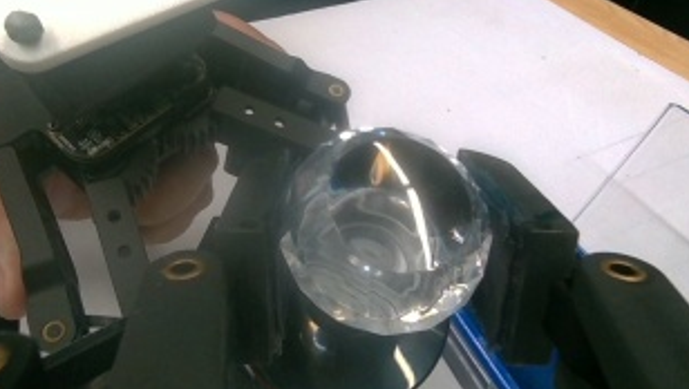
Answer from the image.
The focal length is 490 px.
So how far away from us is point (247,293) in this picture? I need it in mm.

Around 78 millimeters.

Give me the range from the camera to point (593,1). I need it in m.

Maybe 0.540 meters.

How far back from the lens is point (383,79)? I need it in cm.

39.3 centimeters, roughly.

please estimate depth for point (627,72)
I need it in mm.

That's 408 millimeters.

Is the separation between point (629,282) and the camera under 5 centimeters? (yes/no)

No.

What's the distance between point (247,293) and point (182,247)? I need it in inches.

They're about 8.3 inches apart.

